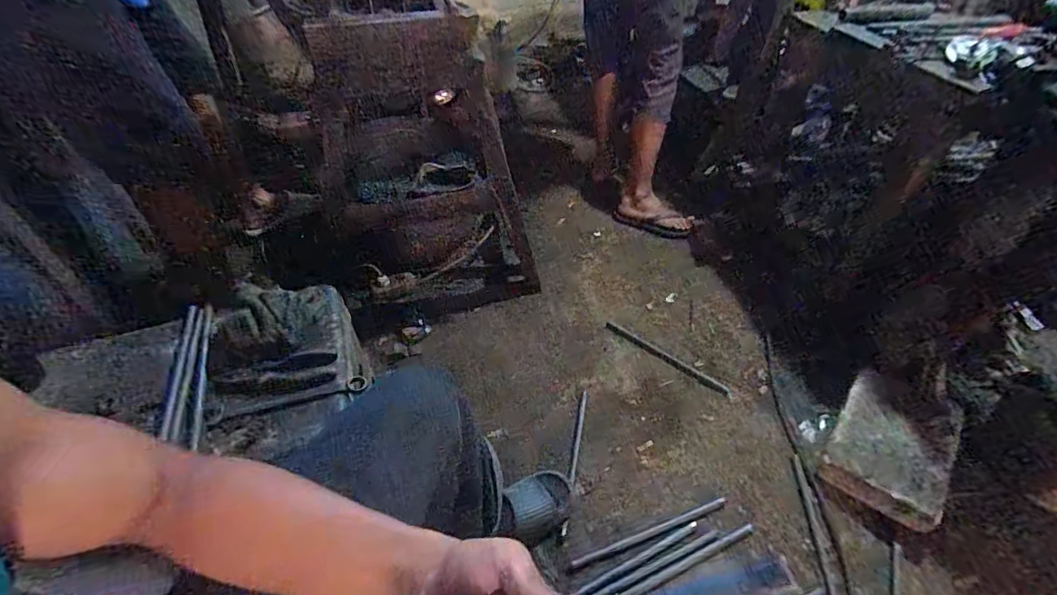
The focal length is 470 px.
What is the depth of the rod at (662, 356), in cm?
121.2
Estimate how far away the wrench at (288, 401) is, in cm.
67.8
